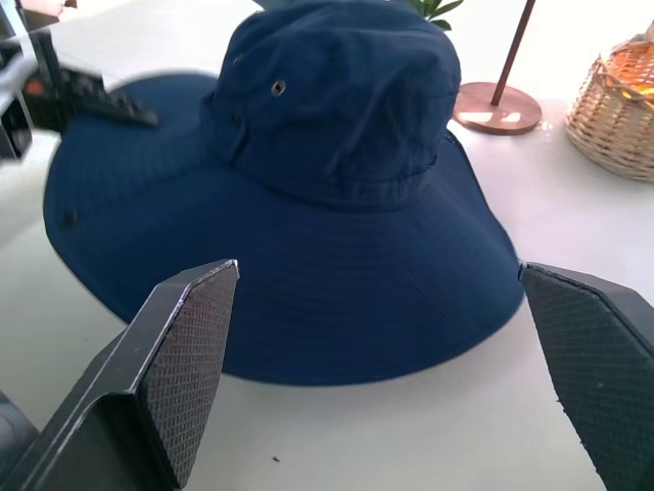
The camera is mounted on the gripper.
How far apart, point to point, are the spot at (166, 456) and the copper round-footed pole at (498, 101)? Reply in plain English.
Straight line: 559mm.

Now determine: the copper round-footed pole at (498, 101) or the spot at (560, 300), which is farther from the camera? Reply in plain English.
The copper round-footed pole at (498, 101) is deeper.

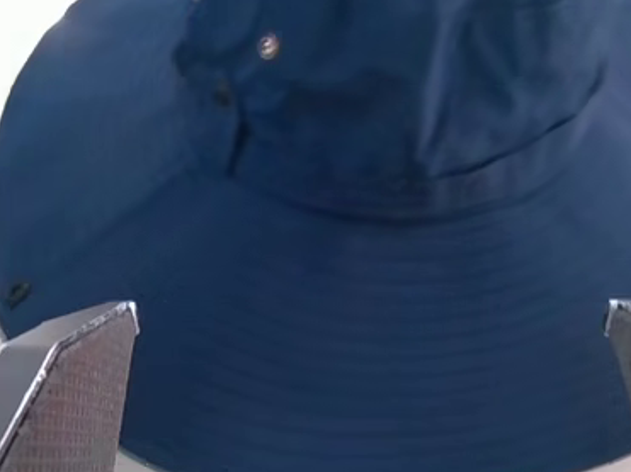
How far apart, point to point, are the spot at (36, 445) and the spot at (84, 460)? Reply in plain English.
Straight line: 13mm.

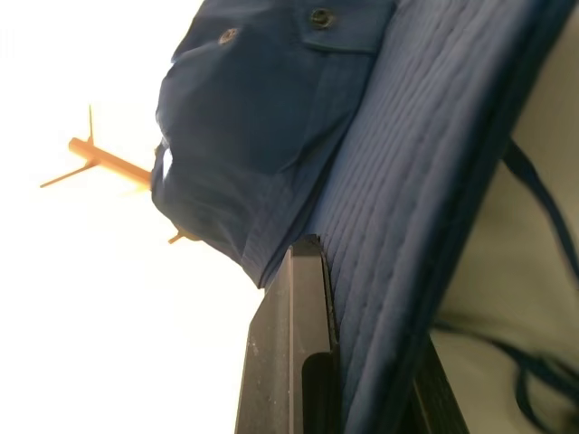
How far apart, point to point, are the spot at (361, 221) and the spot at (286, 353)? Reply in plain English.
Straight line: 29mm.

